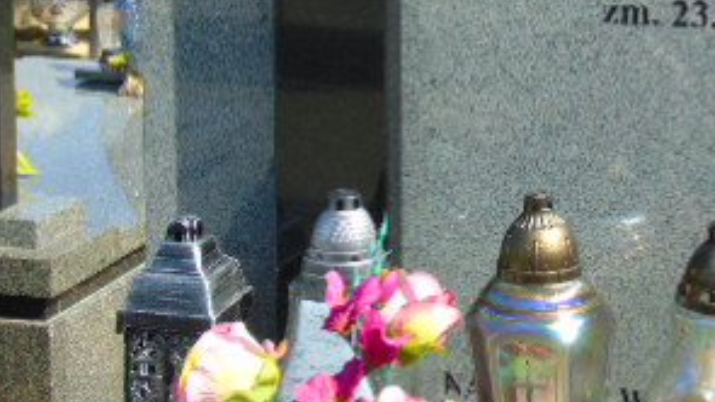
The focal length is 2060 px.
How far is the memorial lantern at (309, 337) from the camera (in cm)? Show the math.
Edges: (355, 190), (287, 401)
Actual span ~ 22.2 cm
Span in pixels = sqrt((355 - 287)**2 + (401 - 190)**2) = 222 px
Distance from the camera = focal length * actual span / span in pixels = 2060 * 22.2 / 222 = 206.0 cm
